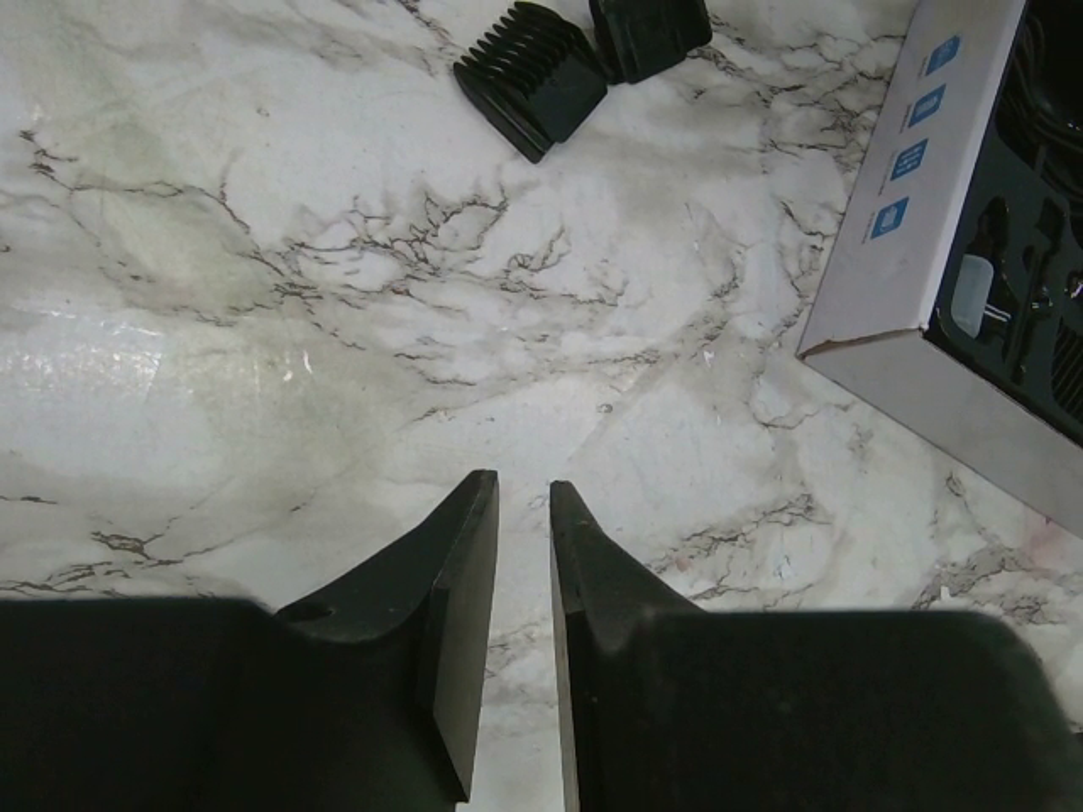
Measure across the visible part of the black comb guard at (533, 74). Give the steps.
True size ≈ 4.6 cm
Edge pixels: (491, 32), (581, 122)
Size in pixels = √((581 − 491)² + (122 − 32)²) = 127 px
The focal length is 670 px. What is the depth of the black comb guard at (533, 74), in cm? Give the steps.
Depth = focal length × true size / size in pixels = 670 × 4.6 / 127 = 24.3 cm
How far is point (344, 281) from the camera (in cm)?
22.2
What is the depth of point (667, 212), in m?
0.269
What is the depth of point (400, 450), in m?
0.224
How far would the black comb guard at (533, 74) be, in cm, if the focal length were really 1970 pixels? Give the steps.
Depth = focal length × true size / size in pixels = 1970 × 4.6 / 127 = 71.4 cm
